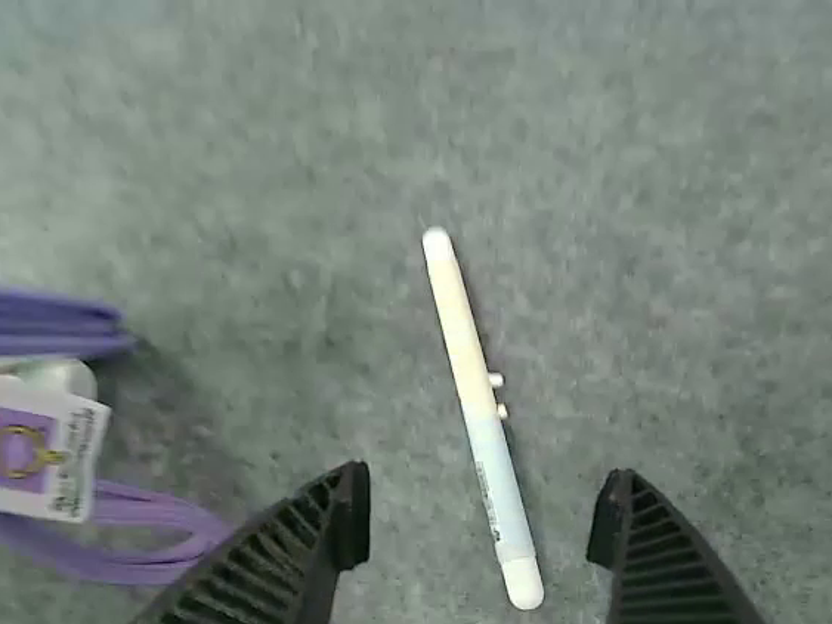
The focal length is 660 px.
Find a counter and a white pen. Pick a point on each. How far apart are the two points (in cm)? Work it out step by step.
Counter: pixel (707, 222), depth: about 27.2 cm
White pen: pixel (463, 355), depth: about 24.6 cm
Offset across the image: about 11.4 cm
Depth offset = 27.2 - 24.6 = 2.6 cm
Distance = sqrt(offset across the image^2 + depth offset^2) = sqrt(11.4^2 + 2.6^2) = 11.7 cm
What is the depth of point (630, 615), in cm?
8.7
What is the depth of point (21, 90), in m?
0.316
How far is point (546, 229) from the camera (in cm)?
27.3
